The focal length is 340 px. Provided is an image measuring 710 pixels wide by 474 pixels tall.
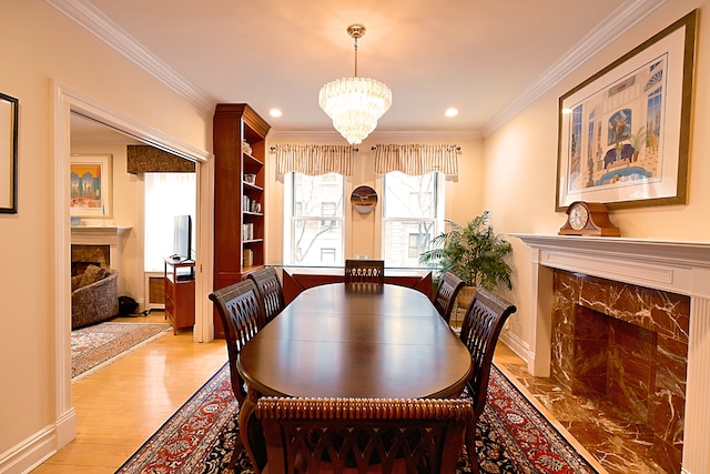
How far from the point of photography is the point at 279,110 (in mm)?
4031

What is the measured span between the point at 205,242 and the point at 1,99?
2302mm

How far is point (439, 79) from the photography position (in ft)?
10.2

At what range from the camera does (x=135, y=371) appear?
3.13 m

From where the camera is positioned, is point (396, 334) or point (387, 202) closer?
point (396, 334)

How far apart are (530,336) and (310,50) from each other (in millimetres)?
3118

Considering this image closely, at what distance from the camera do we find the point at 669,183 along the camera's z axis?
1873mm

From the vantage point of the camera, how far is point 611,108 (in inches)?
91.1

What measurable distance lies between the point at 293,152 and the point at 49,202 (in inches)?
123

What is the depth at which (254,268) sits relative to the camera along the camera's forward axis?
438 centimetres

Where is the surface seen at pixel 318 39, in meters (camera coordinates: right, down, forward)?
(-0.26, -1.41, 2.46)

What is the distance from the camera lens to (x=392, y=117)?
4.18 metres

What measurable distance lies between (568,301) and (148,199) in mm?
5575

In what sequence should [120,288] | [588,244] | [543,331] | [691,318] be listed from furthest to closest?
[120,288] > [543,331] > [588,244] > [691,318]

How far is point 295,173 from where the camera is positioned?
5.05 metres

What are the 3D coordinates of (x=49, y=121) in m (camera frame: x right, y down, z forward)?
(-1.72, -0.65, 1.94)

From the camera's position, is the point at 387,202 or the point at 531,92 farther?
the point at 387,202

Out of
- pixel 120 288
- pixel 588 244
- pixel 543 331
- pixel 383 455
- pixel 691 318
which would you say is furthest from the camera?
pixel 120 288

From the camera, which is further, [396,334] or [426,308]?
[426,308]

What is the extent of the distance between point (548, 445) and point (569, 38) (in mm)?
2706

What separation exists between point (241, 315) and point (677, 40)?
2.79m

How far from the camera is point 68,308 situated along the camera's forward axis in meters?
2.11

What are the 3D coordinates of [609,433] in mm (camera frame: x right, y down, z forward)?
(1640, 1265, 2221)
